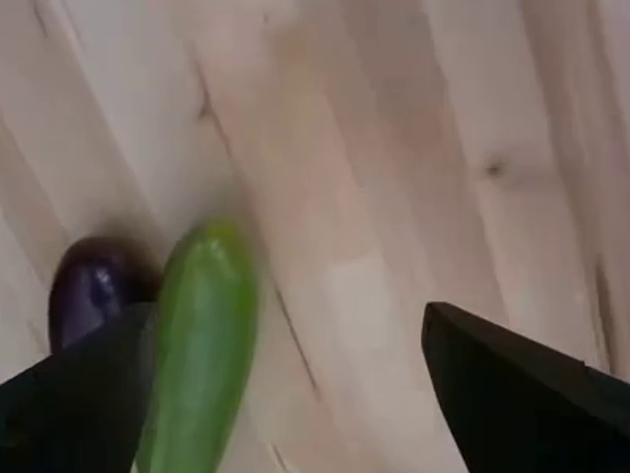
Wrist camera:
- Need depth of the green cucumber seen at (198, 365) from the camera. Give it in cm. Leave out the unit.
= 20.8
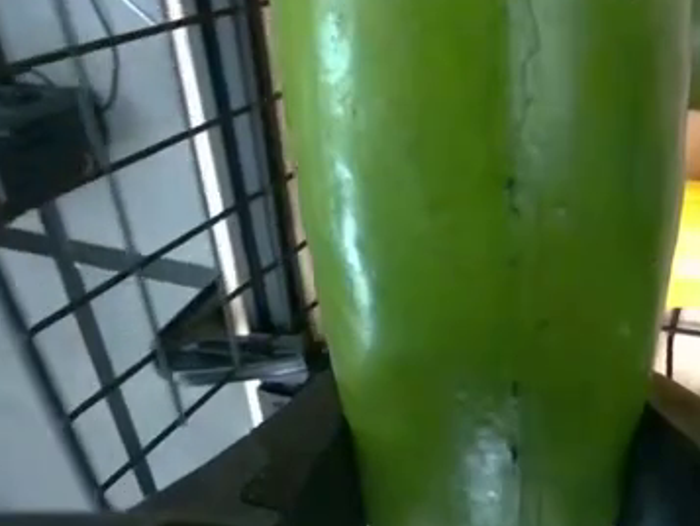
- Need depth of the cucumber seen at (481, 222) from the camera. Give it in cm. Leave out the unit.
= 6.3
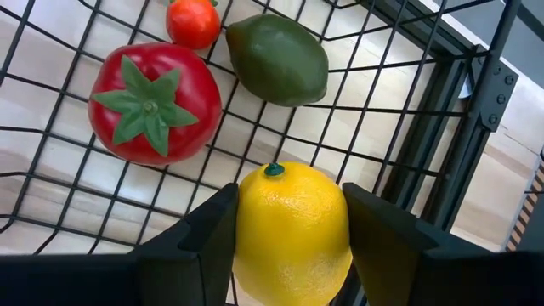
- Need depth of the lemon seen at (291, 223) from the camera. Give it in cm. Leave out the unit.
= 8.9
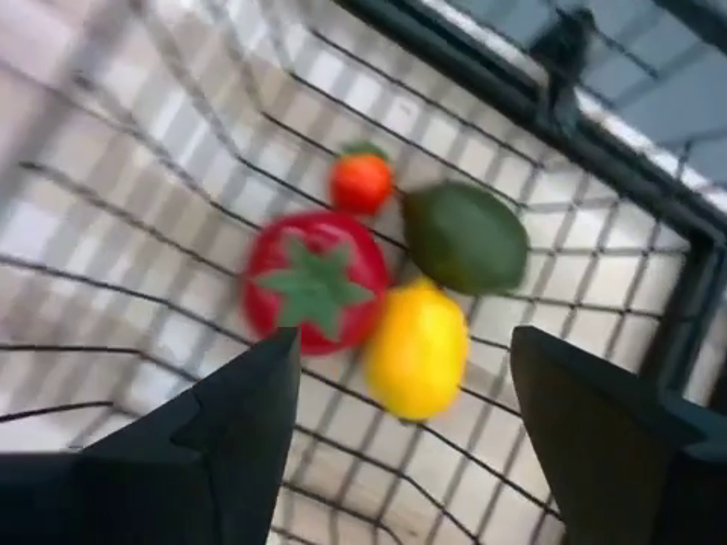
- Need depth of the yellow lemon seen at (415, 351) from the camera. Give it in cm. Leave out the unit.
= 22.7
